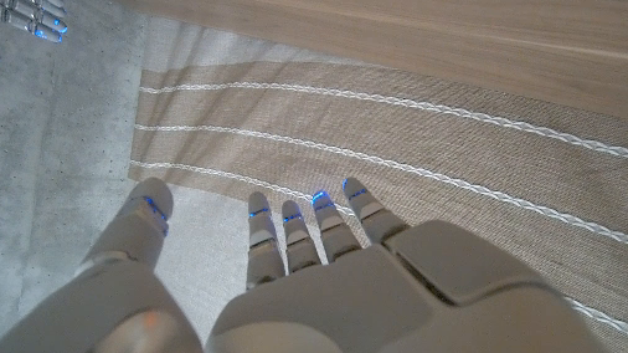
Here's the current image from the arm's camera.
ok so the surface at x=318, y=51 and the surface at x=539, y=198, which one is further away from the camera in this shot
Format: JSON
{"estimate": "surface at x=318, y=51"}
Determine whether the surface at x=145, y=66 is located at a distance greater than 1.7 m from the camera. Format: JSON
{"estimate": false}
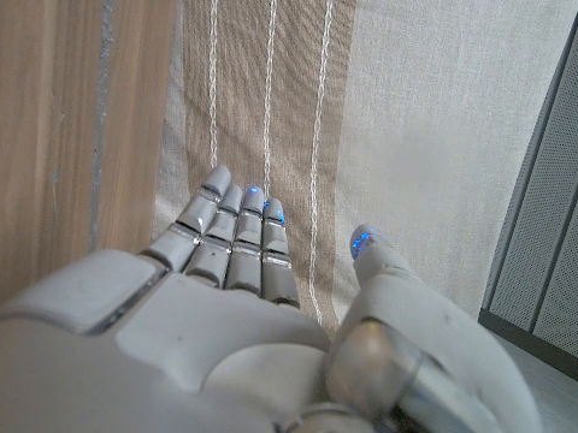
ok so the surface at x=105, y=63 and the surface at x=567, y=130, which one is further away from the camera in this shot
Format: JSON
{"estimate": "surface at x=567, y=130"}
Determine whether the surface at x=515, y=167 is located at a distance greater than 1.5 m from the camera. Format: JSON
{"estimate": false}
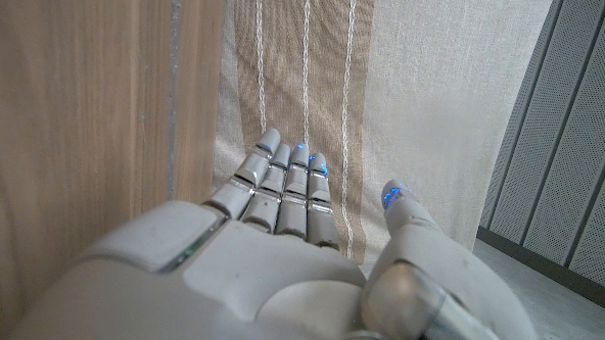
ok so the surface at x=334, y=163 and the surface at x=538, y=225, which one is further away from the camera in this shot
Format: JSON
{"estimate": "surface at x=538, y=225"}
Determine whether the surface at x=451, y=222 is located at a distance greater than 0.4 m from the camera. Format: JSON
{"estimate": true}
